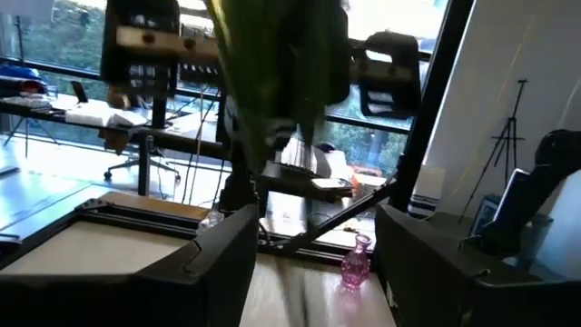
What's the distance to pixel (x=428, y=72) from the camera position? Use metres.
0.568m.

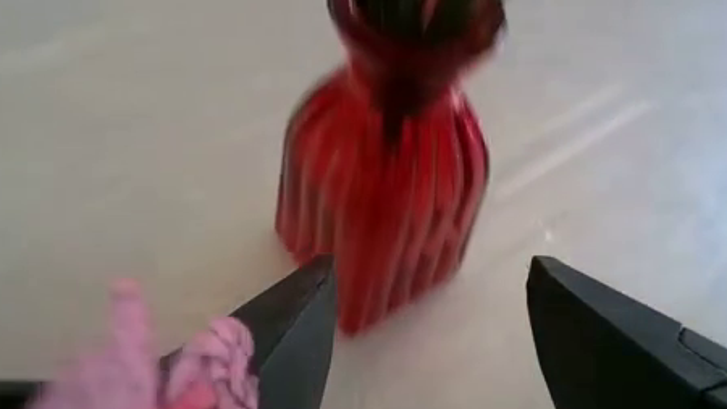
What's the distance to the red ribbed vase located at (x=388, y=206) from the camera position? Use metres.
0.137m.

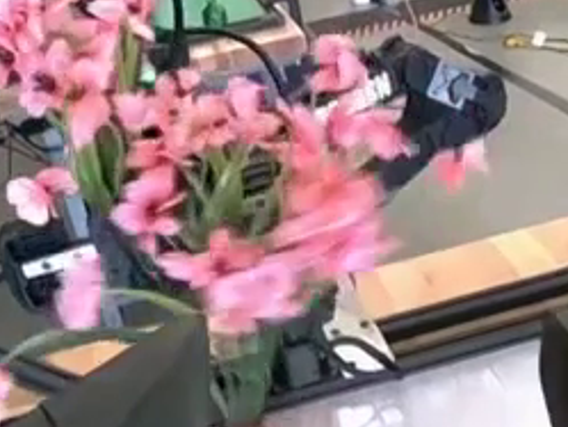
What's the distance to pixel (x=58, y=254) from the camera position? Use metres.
0.466m.

